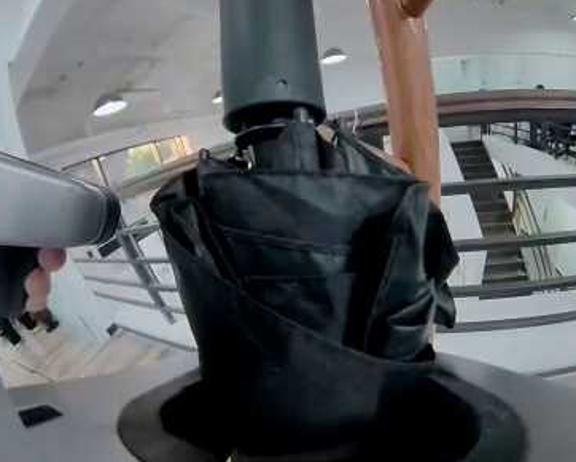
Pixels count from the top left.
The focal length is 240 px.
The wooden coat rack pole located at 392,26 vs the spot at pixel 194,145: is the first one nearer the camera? yes
